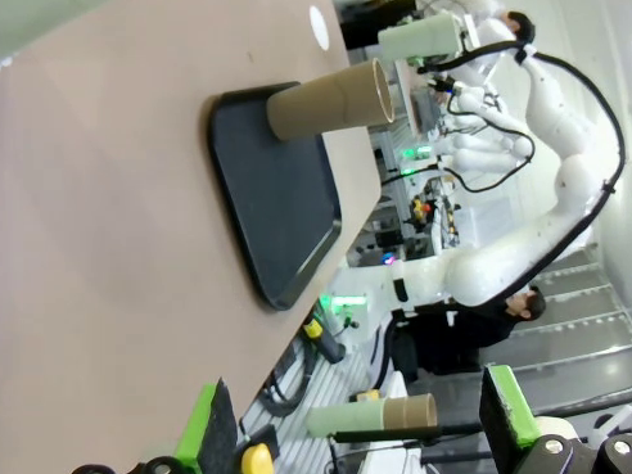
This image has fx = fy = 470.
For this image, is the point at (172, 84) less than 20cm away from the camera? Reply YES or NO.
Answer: NO
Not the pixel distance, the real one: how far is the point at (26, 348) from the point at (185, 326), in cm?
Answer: 16.6
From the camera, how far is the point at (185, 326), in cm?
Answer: 39.8
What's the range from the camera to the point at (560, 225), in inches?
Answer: 37.1
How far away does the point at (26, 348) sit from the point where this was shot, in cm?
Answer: 24.5
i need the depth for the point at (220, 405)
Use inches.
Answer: 5.2
